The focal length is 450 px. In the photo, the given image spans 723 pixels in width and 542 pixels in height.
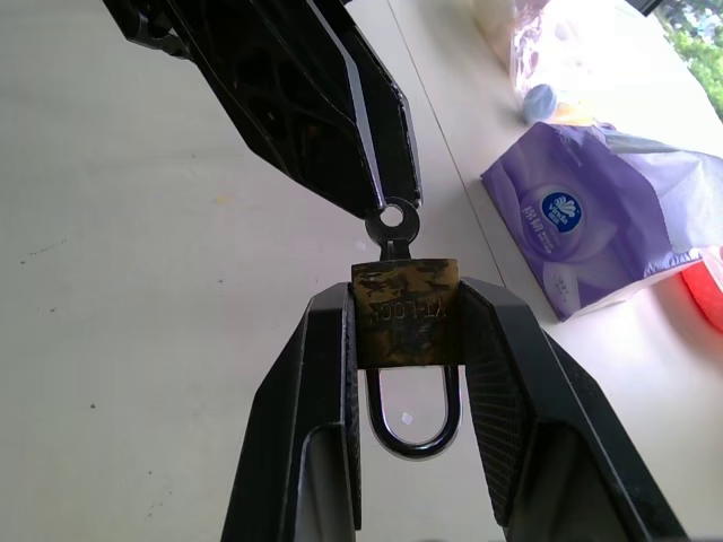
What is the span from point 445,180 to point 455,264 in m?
0.225

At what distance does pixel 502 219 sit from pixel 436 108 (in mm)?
101

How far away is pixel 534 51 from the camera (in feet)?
1.250

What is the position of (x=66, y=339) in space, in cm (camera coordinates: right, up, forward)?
(-11.0, -2.6, 16.7)

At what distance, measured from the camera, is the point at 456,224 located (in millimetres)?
293

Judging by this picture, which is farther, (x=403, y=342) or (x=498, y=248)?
(x=498, y=248)

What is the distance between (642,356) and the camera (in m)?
0.310

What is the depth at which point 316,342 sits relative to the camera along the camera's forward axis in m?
0.072

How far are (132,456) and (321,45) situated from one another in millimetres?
153

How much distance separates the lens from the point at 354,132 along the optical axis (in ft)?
0.305

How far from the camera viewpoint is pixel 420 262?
94mm

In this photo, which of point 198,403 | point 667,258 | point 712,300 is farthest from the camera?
point 712,300

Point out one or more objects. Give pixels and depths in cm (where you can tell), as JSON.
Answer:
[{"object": "brass padlock", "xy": [408, 317], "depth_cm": 9.4}, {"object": "silver shackle", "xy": [415, 417]}, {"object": "key", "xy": [393, 226], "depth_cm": 10.4}]

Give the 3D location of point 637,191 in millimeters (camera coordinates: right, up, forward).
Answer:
(158, 45, 246)

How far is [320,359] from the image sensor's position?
0.226ft

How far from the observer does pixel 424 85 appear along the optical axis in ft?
1.133

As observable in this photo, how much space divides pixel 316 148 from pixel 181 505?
0.140m

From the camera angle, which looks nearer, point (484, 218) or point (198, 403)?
point (198, 403)
